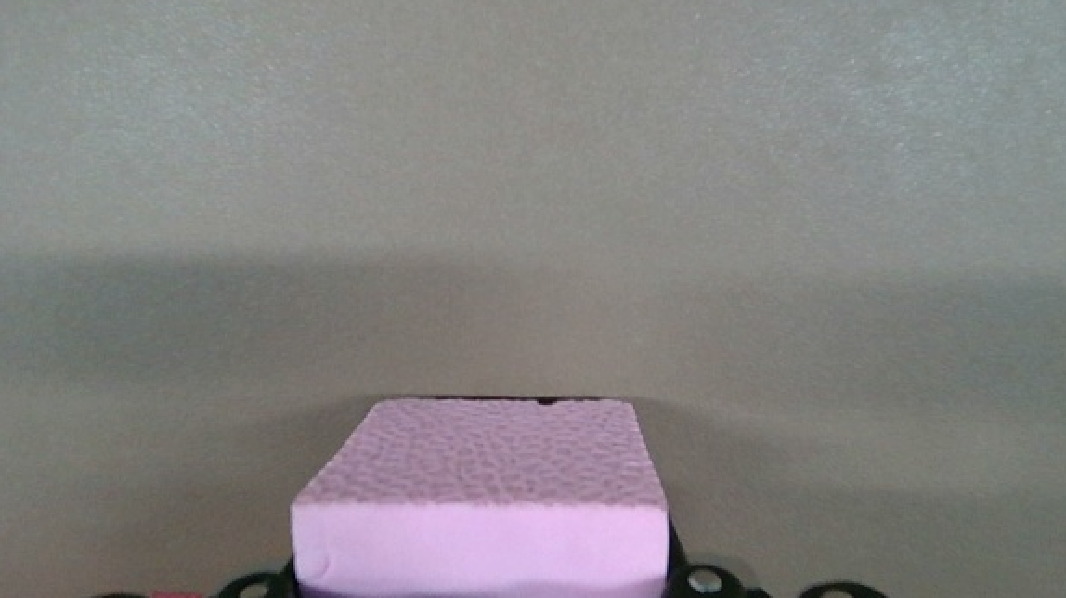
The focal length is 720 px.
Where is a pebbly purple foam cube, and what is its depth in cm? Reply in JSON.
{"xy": [481, 541], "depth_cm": 11.3}
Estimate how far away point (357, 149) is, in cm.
17.7
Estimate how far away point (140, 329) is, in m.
0.183
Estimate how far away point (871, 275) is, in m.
0.175
